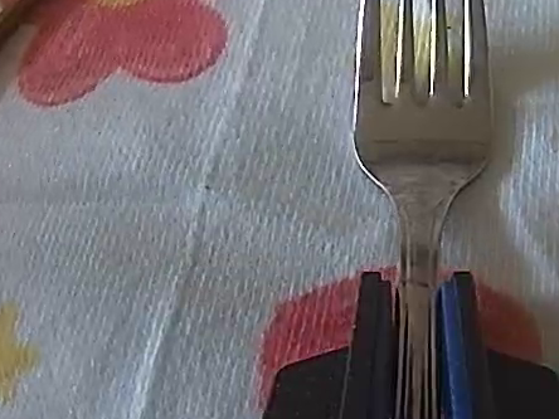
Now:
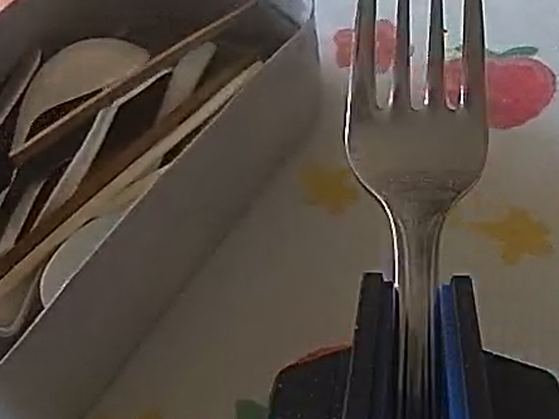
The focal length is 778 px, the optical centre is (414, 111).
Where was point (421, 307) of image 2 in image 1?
on the gripper
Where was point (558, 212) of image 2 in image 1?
out of view
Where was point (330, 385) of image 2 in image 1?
on the gripper
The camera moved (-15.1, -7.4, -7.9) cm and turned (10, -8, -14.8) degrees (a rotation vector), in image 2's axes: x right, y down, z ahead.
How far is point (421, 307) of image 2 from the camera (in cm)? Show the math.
Match in image 1: it moves with the camera, so can't triangulate
Depth ≈ 11.9 cm
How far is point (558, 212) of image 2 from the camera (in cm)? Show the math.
Match in image 1: out of view, so can't triangulate
Depth ≈ 28.9 cm
